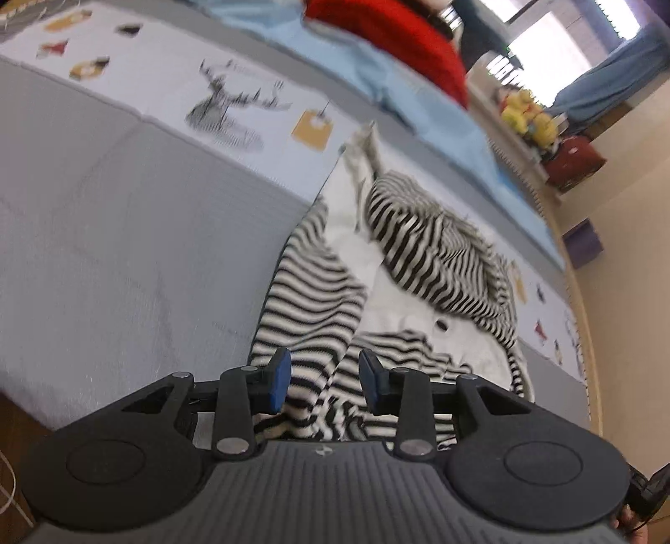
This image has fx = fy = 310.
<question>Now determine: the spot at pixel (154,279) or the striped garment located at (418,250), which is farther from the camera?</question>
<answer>the striped garment located at (418,250)</answer>
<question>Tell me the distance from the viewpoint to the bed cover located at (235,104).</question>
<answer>41.3 cm</answer>
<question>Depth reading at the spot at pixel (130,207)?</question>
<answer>26.4 cm</answer>
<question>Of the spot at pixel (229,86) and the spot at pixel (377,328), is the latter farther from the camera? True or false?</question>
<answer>false</answer>
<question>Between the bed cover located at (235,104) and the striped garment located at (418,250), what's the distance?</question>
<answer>35.0 cm</answer>
